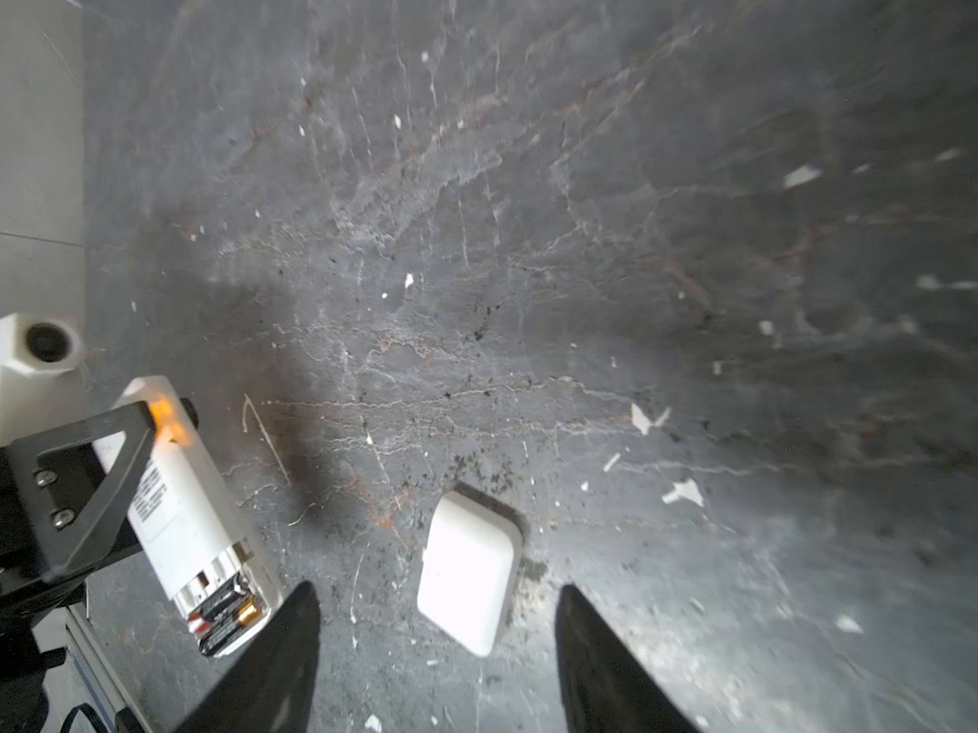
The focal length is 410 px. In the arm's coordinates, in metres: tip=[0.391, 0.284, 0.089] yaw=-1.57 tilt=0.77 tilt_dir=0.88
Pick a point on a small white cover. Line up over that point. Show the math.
Small white cover: pixel (466, 572)
Where the gripper would land: (552, 508)
Gap right in the picture ~ -0.032 m
Gap up in the picture ~ -0.027 m
Picture right, in the arm's axes = (cos(yaw), sin(yaw)) = (cos(-1.57), sin(-1.57)) = (0.001, -1.000)
Picture up, in the arm's axes = (-sin(yaw), cos(yaw)) = (1.000, 0.001)
Move = gap right * picture right + gap up * picture up = -0.032 * (0.001, -1.000) + (-0.027) * (1.000, 0.001) = (-0.027, 0.032) m
Goal = tip + move = (0.391, 0.284) + (-0.027, 0.032) = (0.364, 0.316) m
Distance to move = sqrt((-0.027)**2 + 0.032**2) = 0.042 m
Already lined up (within 0.02 m)? 0.042 >= 0.02, so no
